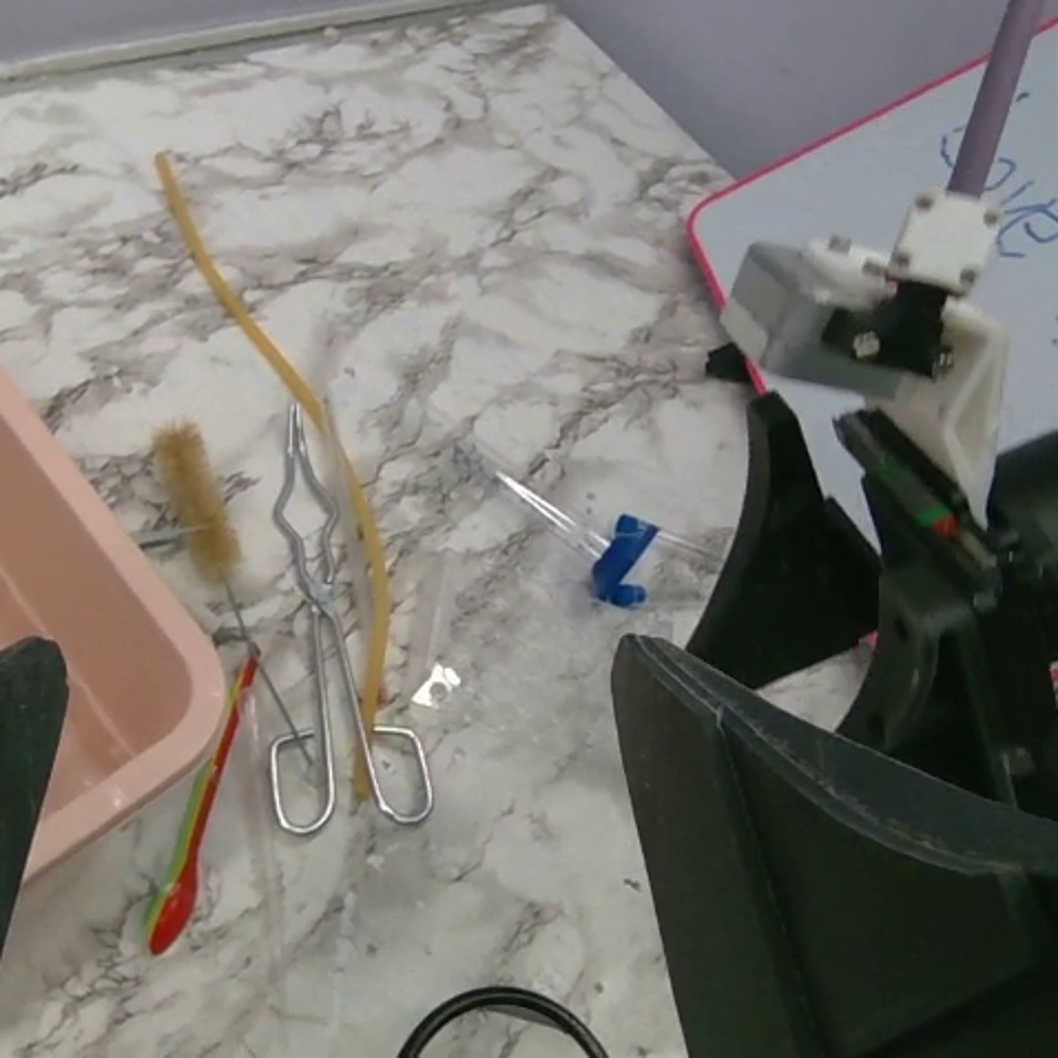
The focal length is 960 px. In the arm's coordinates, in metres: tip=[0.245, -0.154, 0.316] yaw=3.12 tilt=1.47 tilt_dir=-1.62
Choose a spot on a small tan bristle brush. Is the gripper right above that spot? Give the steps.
Small tan bristle brush: pixel (189, 476)
Spot straight below the gripper: (160, 985)
Error right in the picture ≈ -0.018 m, ignoring height (the point only appears right of the landing spot because of the viewpoint)
Error up in the picture ≈ 0.236 m
Picture right, in the arm's axes = (cos(yaw), sin(yaw)) = (cos(3.12), sin(3.12)) = (-1.000, 0.022)
Picture up, in the arm's axes = (-sin(yaw), cos(yaw)) = (-0.022, -1.000)
Move = error right × picture right + error up × picture up = -0.018 × (-1.000, 0.022) + 0.236 × (-0.022, -1.000) = (0.013, -0.236) m
New position = tip + move = (0.245, -0.154) + (0.013, -0.236) = (0.258, -0.390) m
Length of the move = √(0.013² + (-0.236)²) = 0.236 m
Lined up (within 0.02 m)? 0.236 ≥ 0.02, so no
